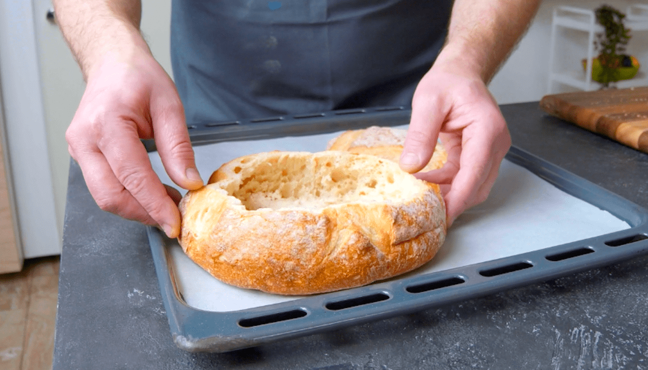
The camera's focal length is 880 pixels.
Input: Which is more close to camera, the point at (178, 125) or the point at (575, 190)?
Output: the point at (178, 125)
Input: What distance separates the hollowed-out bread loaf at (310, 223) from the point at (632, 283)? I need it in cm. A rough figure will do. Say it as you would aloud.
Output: thirty centimetres
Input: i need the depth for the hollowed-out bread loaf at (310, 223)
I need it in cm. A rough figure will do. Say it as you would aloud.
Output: seventy-eight centimetres
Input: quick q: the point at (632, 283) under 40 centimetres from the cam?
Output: no
